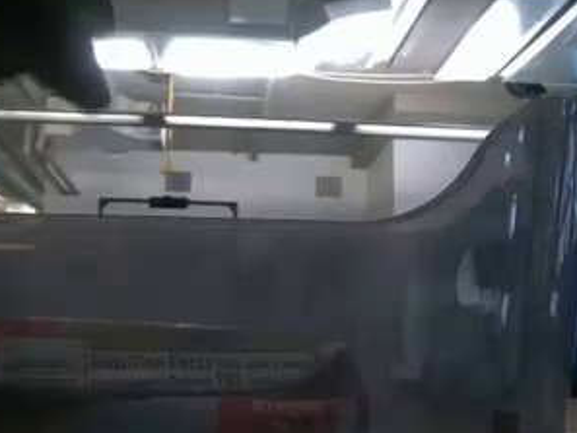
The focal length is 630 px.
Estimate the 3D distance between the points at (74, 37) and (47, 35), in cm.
1.1
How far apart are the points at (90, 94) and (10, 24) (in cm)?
4.7
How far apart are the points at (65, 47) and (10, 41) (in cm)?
2.1
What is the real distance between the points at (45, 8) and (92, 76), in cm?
4.1
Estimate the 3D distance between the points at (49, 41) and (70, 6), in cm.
5.5
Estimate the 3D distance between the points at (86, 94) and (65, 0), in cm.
4.6
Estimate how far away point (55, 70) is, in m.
0.246
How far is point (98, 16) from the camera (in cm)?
20.3
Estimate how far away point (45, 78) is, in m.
0.250
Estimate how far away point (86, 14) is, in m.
0.202
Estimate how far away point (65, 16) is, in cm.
20.6
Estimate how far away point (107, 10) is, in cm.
20.4
